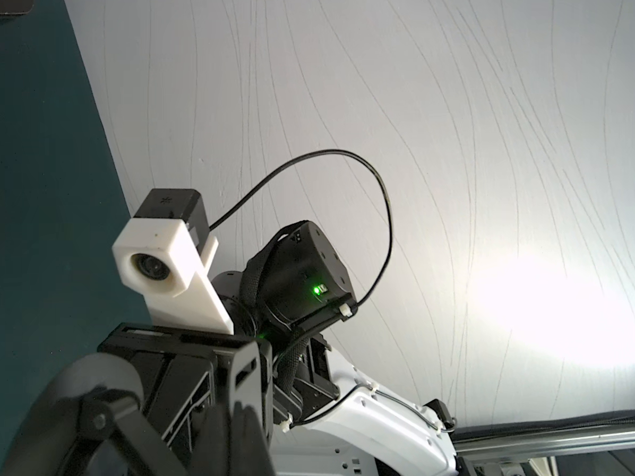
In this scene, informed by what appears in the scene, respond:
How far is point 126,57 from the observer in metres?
0.62

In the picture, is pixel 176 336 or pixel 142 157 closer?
pixel 176 336

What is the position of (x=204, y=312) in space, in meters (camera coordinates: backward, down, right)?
(-0.188, 0.038, -0.063)

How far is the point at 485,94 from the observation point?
26.47 inches

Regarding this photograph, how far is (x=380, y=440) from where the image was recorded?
372 mm

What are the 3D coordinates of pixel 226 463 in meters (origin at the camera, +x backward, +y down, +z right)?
(-0.072, 0.043, -0.019)

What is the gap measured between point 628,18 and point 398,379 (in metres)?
0.66

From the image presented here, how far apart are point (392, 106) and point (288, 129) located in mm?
184

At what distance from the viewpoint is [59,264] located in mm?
413

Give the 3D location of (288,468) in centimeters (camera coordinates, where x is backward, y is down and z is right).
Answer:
(-44.3, 25.9, -3.9)

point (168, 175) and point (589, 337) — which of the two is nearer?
point (168, 175)

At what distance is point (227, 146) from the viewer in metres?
0.66

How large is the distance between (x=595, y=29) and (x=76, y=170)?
84.0 cm

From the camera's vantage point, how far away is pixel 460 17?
648 millimetres

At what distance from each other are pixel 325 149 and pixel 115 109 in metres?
0.42

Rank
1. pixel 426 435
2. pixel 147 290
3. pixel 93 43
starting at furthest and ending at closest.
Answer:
pixel 93 43
pixel 426 435
pixel 147 290

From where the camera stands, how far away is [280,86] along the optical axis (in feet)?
2.13

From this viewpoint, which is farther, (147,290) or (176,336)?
(176,336)

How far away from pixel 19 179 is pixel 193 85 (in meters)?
0.36

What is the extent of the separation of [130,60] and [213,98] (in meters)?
0.18

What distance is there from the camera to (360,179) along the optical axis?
0.69 m

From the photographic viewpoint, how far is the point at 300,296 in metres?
0.26

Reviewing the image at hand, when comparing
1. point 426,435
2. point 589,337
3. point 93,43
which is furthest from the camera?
point 589,337
